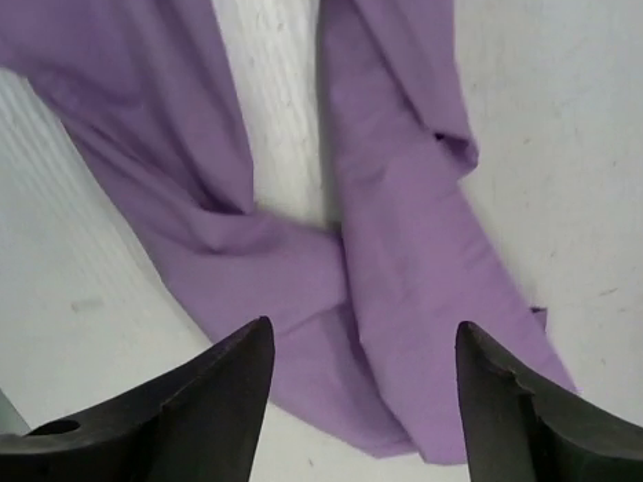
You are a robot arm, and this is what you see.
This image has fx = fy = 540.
The fabric at (102, 18) lies to the gripper's left.
Along the tool axis, the fabric at (102, 18) sits beyond the tool tip by 137 mm.
